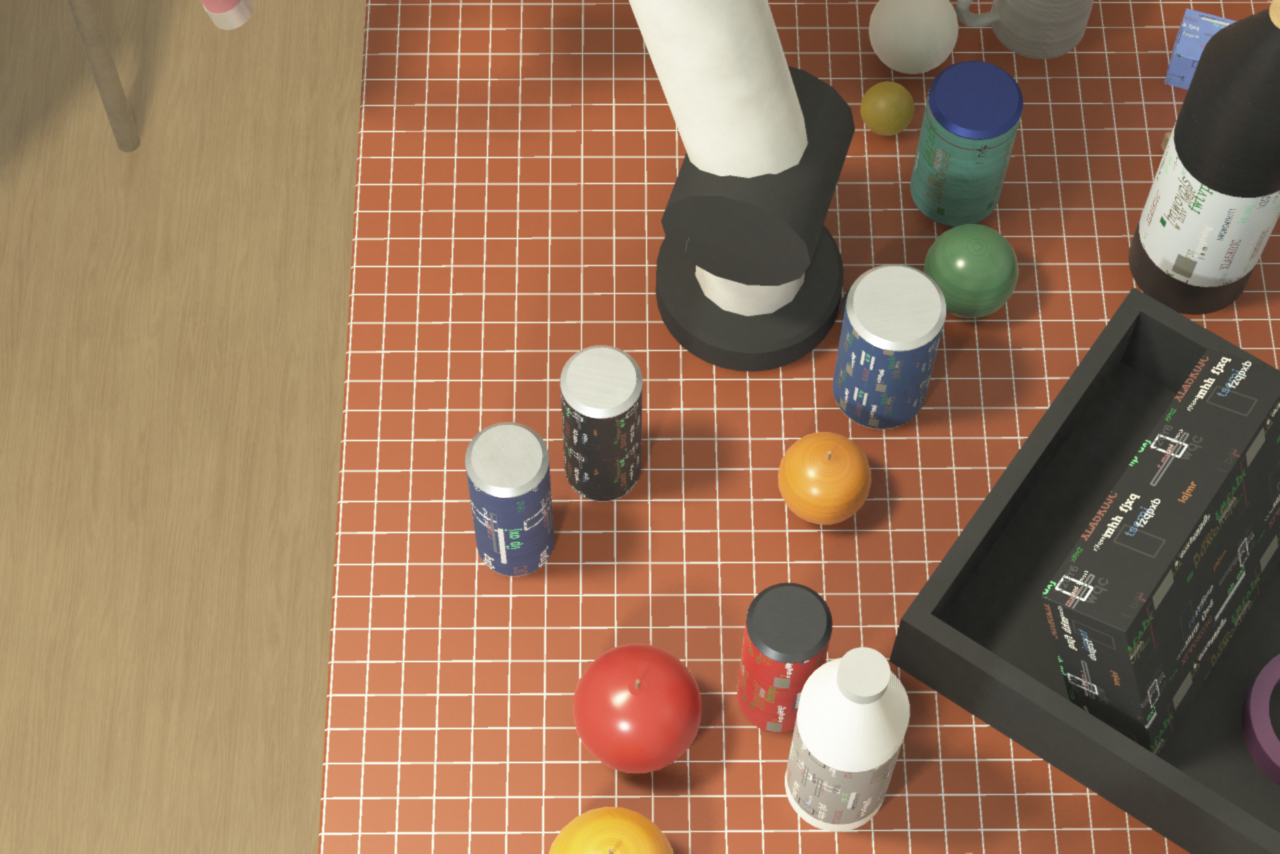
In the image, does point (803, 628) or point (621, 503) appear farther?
point (621, 503)

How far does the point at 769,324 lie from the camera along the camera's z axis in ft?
5.31

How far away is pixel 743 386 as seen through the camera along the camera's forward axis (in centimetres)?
163.5

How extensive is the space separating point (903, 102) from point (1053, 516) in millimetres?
334

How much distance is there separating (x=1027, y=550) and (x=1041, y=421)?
9.5cm

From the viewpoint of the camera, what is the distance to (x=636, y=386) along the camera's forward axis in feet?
4.87

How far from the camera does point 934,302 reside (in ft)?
5.01

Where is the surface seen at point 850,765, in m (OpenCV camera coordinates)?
(0.125, 0.201, 1.371)

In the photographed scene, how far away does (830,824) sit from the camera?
1476mm

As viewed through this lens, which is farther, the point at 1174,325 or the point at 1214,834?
the point at 1174,325

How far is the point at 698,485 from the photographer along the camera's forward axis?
1.60 metres

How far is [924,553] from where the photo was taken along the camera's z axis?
1577mm

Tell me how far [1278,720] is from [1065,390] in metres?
0.26

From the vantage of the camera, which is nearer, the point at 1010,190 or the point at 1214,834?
the point at 1214,834

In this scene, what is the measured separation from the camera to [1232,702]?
1.53 meters

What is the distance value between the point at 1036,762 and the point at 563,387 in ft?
1.29

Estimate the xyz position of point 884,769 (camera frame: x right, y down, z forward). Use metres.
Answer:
(0.148, 0.207, 1.399)
